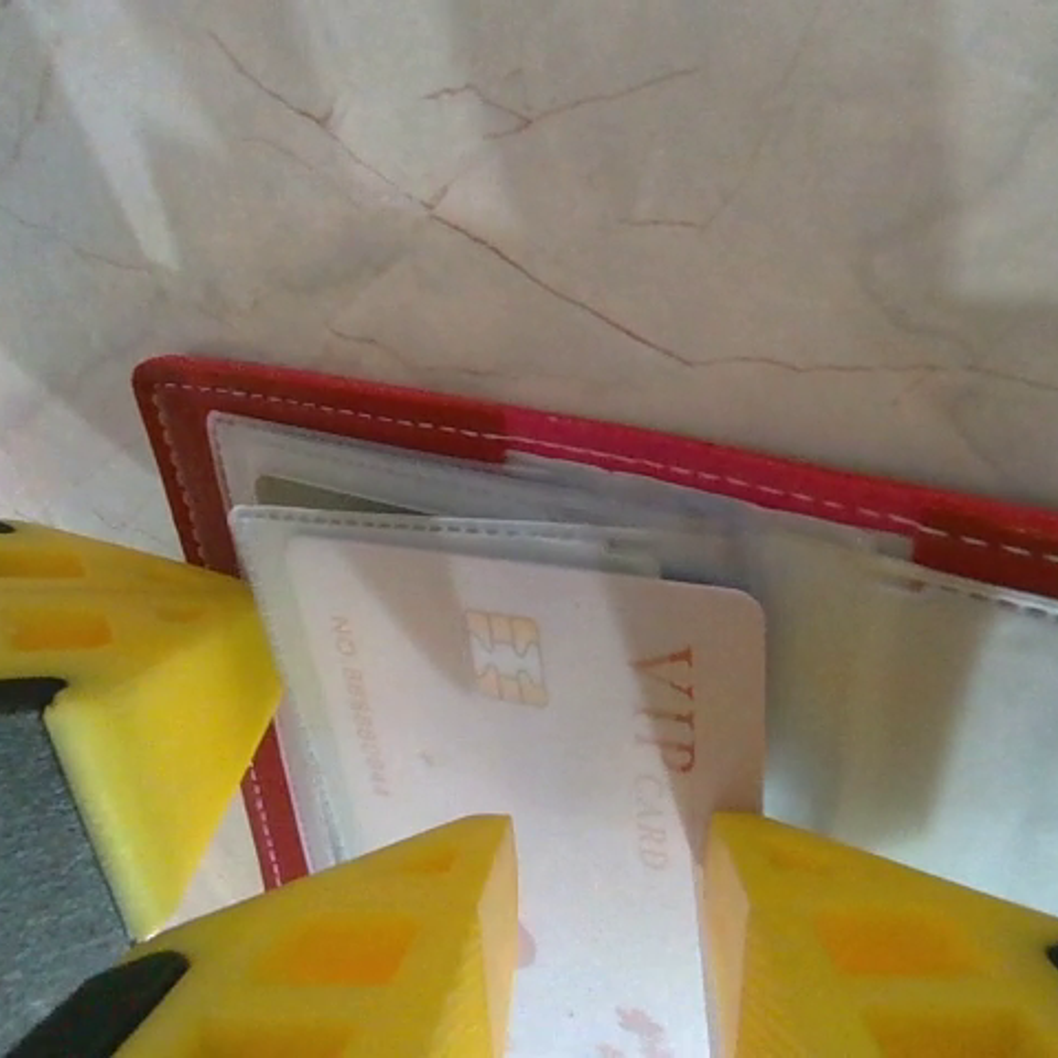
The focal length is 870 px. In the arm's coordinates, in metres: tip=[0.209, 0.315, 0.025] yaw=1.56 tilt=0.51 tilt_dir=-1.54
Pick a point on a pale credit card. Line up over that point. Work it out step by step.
Pale credit card: pixel (585, 704)
Going straight down, the gripper lands at: (640, 814)
Offset right in the image ~ -0.007 m
Offset up in the image ~ 0.014 m
Image right, in the arm's axes = (cos(yaw), sin(yaw)) = (cos(1.56), sin(1.56)) = (0.011, 1.000)
Image up, in the arm's axes = (-sin(yaw), cos(yaw)) = (-1.000, 0.011)
Move = offset right * image right + offset up * image up = -0.007 * (0.011, 1.000) + 0.014 * (-1.000, 0.011) = (-0.014, -0.007) m
New position = tip + move = (0.209, 0.315) + (-0.014, -0.007) = (0.195, 0.308) m
Length of the move = sqrt((-0.014)**2 + (-0.007)**2) = 0.016 m
Already lined up (within 0.02 m)? 0.016 < 0.02, so yes
